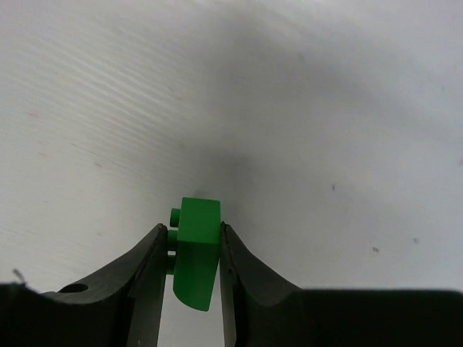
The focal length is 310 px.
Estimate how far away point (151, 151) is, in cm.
16.1
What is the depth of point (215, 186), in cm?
16.8
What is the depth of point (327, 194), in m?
0.166
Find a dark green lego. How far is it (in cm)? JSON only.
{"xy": [194, 242], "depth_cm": 13.5}
